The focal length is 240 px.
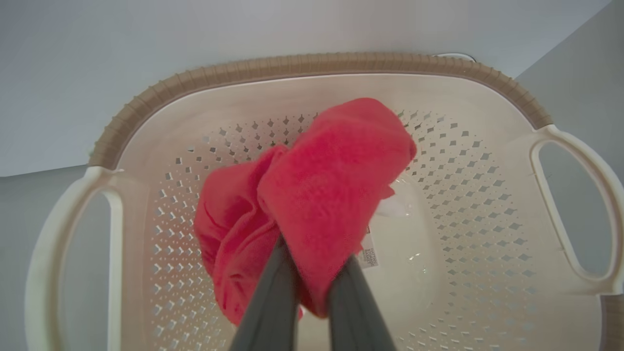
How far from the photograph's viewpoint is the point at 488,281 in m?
0.200

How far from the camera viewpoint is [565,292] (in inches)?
5.88

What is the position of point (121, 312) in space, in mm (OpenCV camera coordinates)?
(-86, 57, 102)

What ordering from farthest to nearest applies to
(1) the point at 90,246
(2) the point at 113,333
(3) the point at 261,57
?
(1) the point at 90,246, (3) the point at 261,57, (2) the point at 113,333

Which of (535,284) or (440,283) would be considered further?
(440,283)

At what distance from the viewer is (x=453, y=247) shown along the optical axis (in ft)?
0.781

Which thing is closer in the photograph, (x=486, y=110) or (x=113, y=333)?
(x=113, y=333)

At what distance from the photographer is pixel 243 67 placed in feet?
0.448

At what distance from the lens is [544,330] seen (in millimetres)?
152

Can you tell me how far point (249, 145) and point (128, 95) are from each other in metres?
0.103

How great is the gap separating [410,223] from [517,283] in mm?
110

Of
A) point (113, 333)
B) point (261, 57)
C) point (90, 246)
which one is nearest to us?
point (113, 333)

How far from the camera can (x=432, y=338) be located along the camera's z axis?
8.20 inches

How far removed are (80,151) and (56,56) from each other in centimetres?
12.1

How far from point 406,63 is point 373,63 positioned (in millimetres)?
22

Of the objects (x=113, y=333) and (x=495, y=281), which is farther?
(x=495, y=281)

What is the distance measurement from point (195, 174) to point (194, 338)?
0.370ft

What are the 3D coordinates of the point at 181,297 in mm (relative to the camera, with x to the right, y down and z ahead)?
(-86, 73, 152)

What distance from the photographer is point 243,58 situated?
14.7 cm

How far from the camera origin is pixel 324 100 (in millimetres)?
174

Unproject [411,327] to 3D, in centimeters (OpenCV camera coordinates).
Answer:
(9.6, 13.8, 22.6)

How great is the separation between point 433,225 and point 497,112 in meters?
0.132

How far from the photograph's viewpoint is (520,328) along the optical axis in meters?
0.165
